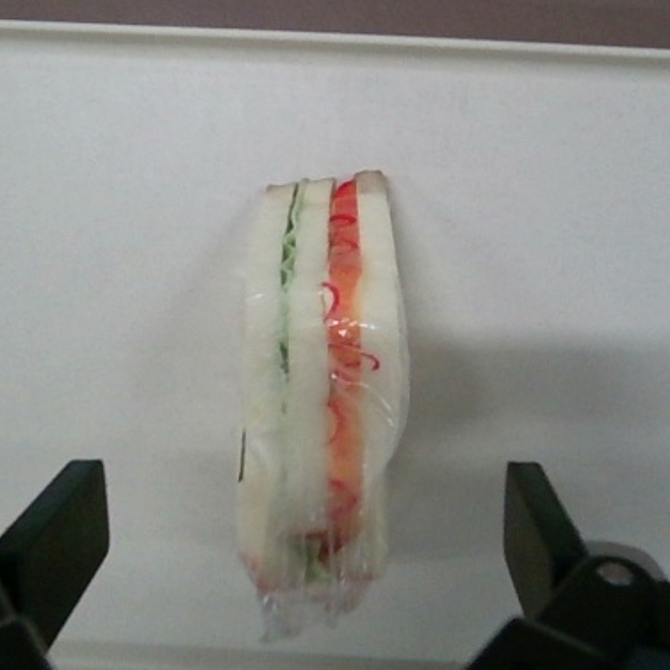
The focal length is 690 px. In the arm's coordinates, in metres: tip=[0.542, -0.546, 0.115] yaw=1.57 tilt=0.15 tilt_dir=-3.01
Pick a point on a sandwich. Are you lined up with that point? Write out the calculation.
Sandwich: at (325, 403)
Where the gripper would land: (316, 453)
Gap right in the picture ≈ 0.002 m
Gap up in the picture ≈ 0.011 m
Picture right, in the arm's axes = (cos(yaw), sin(yaw)) = (cos(1.57), sin(1.57)) = (0.001, 1.000)
Picture up, in the arm's axes = (-sin(yaw), cos(yaw)) = (-1.000, 0.001)
Move = gap right · picture right + gap up · picture up = 0.002 · (0.001, 1.000) + 0.011 · (-1.000, 0.001) = (-0.011, 0.002) m
Goal = tip + move = (0.542, -0.546) + (-0.011, 0.002) = (0.531, -0.544) m
Length of the move = √((-0.011)² + 0.002²) = 0.011 m
Lined up (within 0.02 m)? 0.011 < 0.02, so yes
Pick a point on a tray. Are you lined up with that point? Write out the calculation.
Tray: at (56, 262)
Where the gripper would land: (316, 453)
Gap right in the picture ≈ -0.109 m
Gap up in the picture ≈ 0.047 m
Picture right, in the arm's axes = (cos(yaw), sin(yaw)) = (cos(1.57), sin(1.57)) = (0.001, 1.000)
Picture up, in the arm's axes = (-sin(yaw), cos(yaw)) = (-1.000, 0.001)
Move = gap right · picture right + gap up · picture up = -0.109 · (0.001, 1.000) + 0.047 · (-1.000, 0.001) = (-0.047, -0.109) m
Goal = tip + move = (0.542, -0.546) + (-0.047, -0.109) = (0.495, -0.655) m
Length of the move = √((-0.047)² + (-0.109)²) = 0.119 m
Lined up (within 0.02 m)? 0.119 ≥ 0.02, so no
